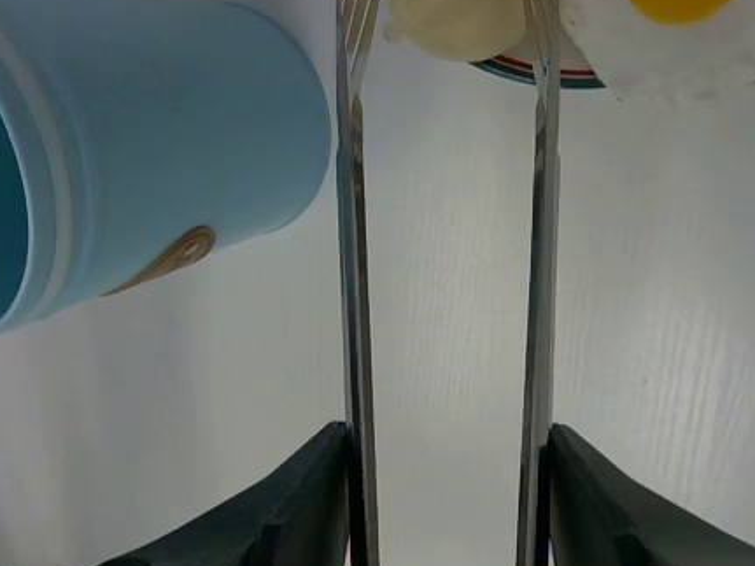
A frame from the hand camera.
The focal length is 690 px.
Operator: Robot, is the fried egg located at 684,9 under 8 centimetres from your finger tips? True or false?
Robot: false
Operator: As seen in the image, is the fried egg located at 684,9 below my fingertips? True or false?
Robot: false
